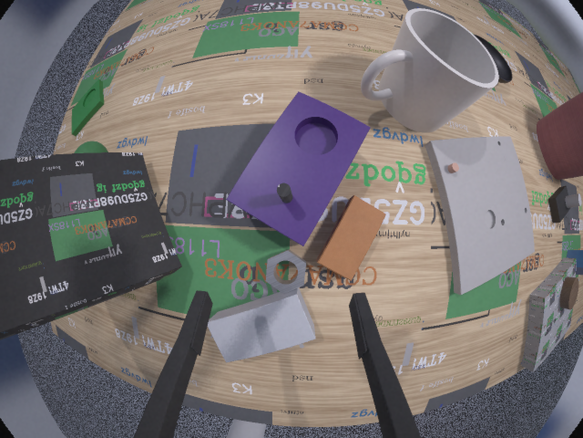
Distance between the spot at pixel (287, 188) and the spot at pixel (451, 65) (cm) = 23 centimetres
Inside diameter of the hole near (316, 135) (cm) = 3 centimetres
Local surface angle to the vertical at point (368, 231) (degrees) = 90 degrees
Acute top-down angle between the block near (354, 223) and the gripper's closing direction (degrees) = 61 degrees
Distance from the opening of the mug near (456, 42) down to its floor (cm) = 9 centimetres
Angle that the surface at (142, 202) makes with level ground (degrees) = 62 degrees
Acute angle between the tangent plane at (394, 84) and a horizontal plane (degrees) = 88 degrees
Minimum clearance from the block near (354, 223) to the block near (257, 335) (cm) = 3 centimetres
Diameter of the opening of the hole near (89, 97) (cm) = 4 centimetres
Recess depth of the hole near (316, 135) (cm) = 1 centimetre
